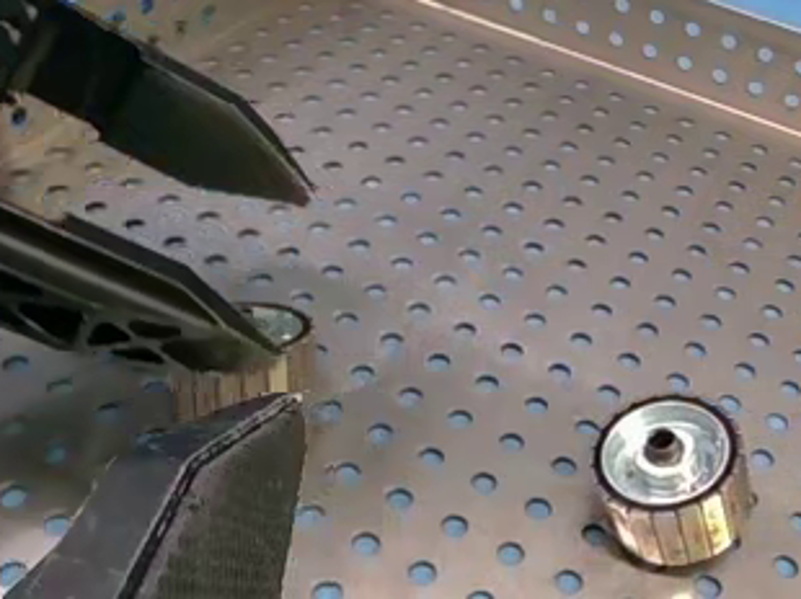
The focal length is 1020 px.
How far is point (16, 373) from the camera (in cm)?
25.6
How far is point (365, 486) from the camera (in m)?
0.24
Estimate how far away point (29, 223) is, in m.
0.20
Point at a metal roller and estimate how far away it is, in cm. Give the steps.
Pixel: (670, 458)
Opposite edges: (652, 398), (696, 563)
Span in the image = √((696 − 652)² + (563 − 398)²) = 171 px
Real span ≈ 3.9 cm
Distance = focal length × real span ÷ span in the image = 1020 × 3.9 ÷ 171 = 23.3 cm
